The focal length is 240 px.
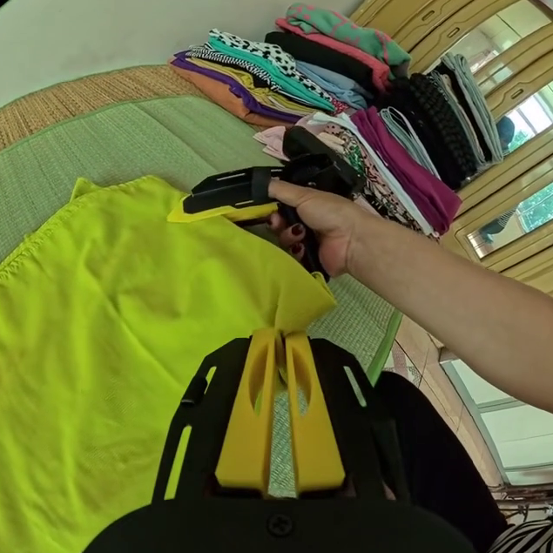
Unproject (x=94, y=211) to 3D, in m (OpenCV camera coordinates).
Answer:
(-0.212, -0.090, 0.245)

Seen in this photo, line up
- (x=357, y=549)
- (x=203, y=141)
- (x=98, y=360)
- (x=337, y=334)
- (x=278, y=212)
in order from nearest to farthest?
(x=357, y=549), (x=98, y=360), (x=278, y=212), (x=337, y=334), (x=203, y=141)

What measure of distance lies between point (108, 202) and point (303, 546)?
0.35 meters

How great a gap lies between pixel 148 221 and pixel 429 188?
22.33 inches

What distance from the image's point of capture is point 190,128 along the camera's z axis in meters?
0.47

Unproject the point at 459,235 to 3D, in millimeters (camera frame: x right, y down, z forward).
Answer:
(1058, -304, 1221)

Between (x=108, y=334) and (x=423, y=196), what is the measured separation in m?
0.62

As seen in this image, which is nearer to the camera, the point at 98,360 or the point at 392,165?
the point at 98,360

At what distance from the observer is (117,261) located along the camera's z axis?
0.751ft

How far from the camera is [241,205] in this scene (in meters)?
0.24

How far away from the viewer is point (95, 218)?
24.1 centimetres

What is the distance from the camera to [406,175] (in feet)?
1.66

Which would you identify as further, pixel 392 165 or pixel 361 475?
pixel 392 165

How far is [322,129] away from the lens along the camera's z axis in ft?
1.77

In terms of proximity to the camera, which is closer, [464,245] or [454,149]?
[454,149]

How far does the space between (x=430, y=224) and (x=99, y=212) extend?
2.016 ft

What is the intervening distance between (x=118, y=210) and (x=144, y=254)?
0.257 feet

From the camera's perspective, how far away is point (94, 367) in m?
0.17

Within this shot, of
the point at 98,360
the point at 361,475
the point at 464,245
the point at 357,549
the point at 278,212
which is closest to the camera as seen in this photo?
the point at 357,549

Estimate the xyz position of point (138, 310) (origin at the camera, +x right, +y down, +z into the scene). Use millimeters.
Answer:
(-132, 26, 212)

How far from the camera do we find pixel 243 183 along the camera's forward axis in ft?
0.77

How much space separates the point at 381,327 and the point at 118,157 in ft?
1.64

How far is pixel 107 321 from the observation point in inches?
7.82
